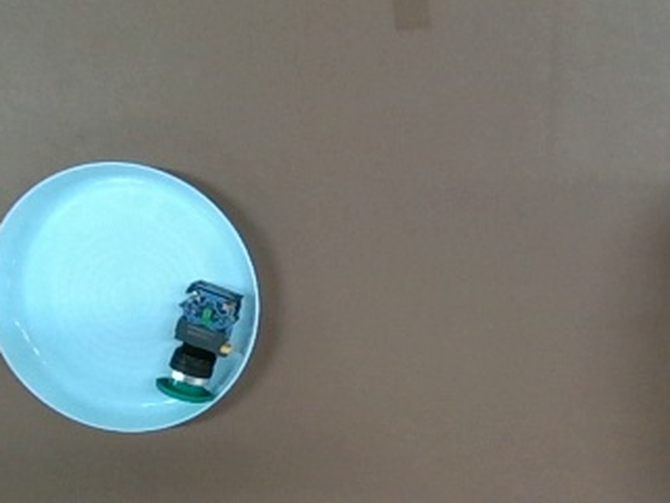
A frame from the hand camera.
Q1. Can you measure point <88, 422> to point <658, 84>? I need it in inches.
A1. Somewhere around 17.8 inches.

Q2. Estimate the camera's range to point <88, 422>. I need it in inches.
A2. I'd estimate 22.5 inches.

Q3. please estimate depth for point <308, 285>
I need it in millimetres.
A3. The depth is 566 millimetres.

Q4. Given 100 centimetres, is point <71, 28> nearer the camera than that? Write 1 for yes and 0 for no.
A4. 1

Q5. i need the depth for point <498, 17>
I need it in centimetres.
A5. 53.6 centimetres or so.

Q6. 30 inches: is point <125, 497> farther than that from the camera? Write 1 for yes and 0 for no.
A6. 0

